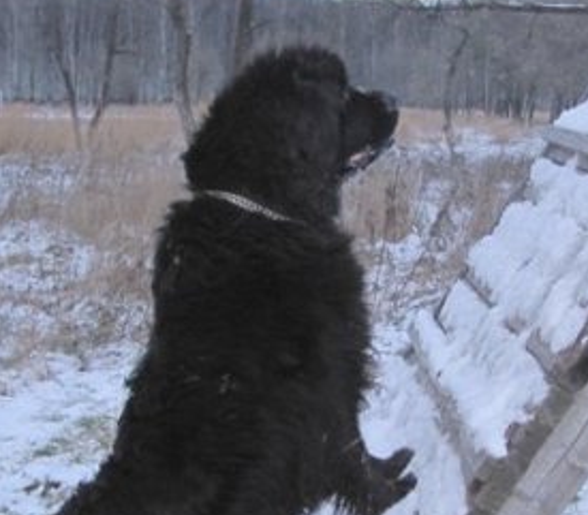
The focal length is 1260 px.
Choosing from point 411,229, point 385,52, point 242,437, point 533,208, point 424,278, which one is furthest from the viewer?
point 385,52

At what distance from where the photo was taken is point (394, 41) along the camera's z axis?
2171 inches

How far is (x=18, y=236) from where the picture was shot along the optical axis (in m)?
11.4

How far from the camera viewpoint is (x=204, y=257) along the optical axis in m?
2.98

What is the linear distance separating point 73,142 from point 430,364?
18.7m

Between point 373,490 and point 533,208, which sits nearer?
point 373,490

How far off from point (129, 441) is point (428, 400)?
1.05 m

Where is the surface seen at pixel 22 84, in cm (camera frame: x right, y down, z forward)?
(-1502, -956, 7375)

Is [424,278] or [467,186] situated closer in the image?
[424,278]

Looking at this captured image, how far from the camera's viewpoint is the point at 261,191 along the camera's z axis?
3.12m

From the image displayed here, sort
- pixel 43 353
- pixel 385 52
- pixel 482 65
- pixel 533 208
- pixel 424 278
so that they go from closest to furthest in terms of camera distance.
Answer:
pixel 533 208
pixel 43 353
pixel 424 278
pixel 482 65
pixel 385 52

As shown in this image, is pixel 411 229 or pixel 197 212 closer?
pixel 197 212

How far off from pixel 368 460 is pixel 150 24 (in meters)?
55.3

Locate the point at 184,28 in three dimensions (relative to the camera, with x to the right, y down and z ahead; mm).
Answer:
(-1104, -2351, 13501)

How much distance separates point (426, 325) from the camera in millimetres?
4391

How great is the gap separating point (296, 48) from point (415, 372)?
4.08ft

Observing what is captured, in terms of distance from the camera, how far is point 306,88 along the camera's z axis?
331cm

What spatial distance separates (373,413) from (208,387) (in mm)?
1627

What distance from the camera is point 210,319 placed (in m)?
2.90

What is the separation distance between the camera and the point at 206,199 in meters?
3.08

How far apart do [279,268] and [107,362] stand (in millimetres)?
4903

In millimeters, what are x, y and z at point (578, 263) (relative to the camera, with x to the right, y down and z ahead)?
(638, 12, 2784)

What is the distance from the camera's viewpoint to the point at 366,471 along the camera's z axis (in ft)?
10.1
